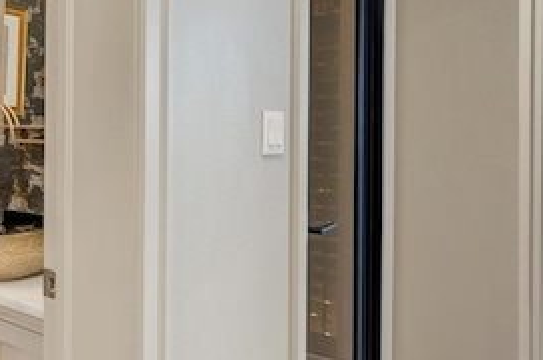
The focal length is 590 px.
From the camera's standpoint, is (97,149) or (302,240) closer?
(97,149)

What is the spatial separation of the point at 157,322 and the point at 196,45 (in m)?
0.53

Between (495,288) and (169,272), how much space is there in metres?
1.73

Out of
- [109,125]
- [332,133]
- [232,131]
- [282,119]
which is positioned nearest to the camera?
[109,125]

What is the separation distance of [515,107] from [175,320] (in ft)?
5.64

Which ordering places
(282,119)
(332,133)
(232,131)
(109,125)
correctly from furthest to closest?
(332,133) > (282,119) > (232,131) > (109,125)

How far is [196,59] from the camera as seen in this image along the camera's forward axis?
1144 mm

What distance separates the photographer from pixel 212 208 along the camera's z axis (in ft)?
4.08

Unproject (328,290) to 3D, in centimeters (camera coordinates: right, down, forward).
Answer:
(18, 39, 227)

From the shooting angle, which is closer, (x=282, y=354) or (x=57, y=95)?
(x=57, y=95)

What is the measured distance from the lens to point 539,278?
247 cm

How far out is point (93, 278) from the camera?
3.48 feet

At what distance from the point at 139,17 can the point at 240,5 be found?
0.39 metres

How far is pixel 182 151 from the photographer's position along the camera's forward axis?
3.66ft

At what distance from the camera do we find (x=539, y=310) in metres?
2.48

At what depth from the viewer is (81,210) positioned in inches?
41.6

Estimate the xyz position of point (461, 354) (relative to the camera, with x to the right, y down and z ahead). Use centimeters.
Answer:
(70, 66, 257)

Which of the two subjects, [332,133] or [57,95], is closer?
[57,95]

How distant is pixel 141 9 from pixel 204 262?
0.53m

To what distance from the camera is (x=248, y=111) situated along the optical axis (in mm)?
1373

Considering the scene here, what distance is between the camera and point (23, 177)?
2.11 m

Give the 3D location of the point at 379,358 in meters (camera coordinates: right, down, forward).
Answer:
(0.40, 0.71, 2.60)

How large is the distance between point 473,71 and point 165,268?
5.77 ft
